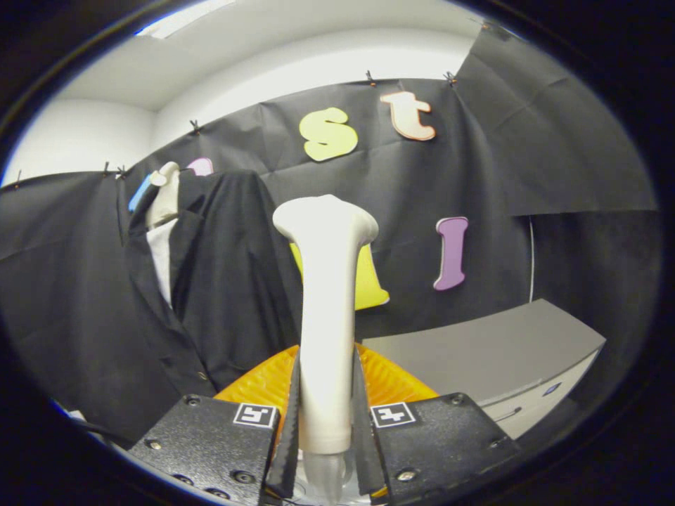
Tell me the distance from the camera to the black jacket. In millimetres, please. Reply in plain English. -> The camera depth at the black jacket is 327 mm.
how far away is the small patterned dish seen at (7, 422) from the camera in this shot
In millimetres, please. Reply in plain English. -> I don't see the small patterned dish anywhere in the frame.
